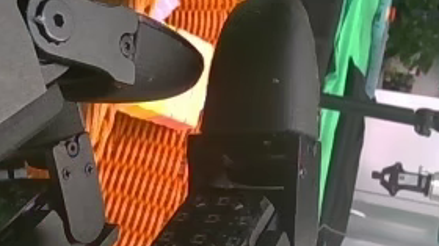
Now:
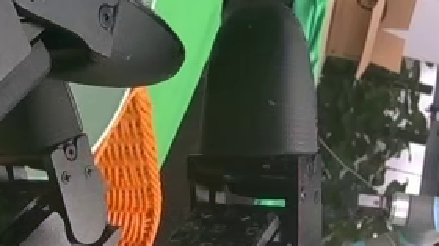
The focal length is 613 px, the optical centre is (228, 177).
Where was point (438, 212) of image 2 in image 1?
out of view
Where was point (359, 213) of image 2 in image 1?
out of view
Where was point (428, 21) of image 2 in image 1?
out of view
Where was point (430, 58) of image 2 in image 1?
out of view
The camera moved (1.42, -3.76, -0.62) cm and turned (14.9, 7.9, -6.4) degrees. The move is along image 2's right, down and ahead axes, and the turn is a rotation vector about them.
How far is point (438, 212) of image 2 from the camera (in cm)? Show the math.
Same point in image 1: out of view, so can't triangulate
Depth by eye ≈ 131.2 cm
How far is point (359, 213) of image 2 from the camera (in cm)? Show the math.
Same point in image 1: out of view, so can't triangulate
Depth by eye ≈ 136.4 cm
